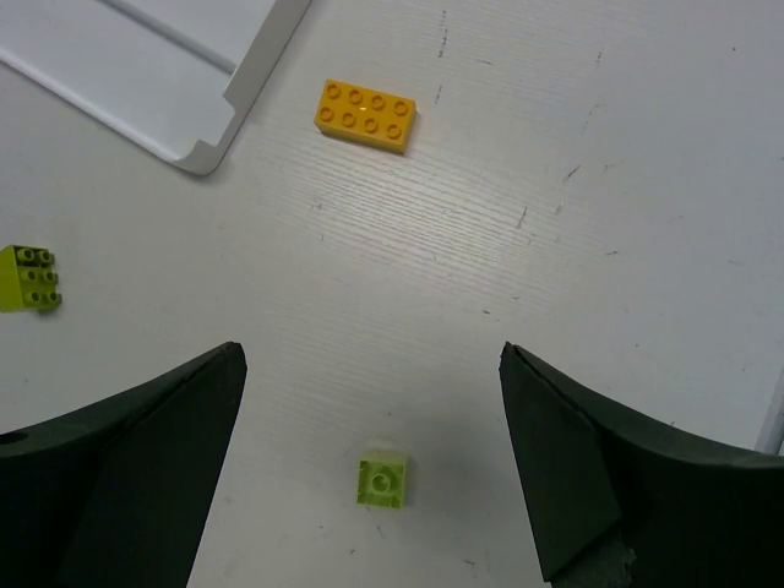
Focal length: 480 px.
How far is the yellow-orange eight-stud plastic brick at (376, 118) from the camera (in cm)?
33.0
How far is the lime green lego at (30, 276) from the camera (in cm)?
36.2
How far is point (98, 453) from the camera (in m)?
0.077
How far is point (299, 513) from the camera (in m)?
0.348
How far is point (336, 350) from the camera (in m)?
0.344
